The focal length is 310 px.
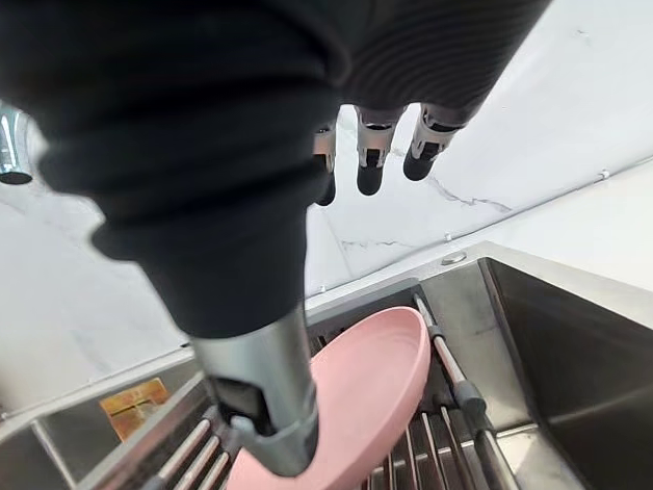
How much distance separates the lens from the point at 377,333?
266 mm

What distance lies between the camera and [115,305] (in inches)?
22.39

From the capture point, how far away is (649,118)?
1.496ft

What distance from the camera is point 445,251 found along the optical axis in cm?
50.3

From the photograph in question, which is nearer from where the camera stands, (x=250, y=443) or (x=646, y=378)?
(x=250, y=443)

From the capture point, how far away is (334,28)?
53 mm

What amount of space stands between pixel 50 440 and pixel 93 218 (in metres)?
0.349

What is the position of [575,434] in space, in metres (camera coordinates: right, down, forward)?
(0.164, 0.125, 0.203)

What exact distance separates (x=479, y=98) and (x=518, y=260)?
18.8 centimetres

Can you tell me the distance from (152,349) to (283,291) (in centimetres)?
63.7

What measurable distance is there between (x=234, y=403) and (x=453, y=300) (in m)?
0.270

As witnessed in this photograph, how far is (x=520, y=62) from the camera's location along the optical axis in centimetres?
46.2

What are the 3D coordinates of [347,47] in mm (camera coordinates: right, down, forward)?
(4, -36, 59)

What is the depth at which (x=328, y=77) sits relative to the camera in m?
0.057

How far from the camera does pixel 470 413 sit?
156mm

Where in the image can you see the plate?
(364,396)

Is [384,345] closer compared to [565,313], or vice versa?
[565,313]

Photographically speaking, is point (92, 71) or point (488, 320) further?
point (488, 320)
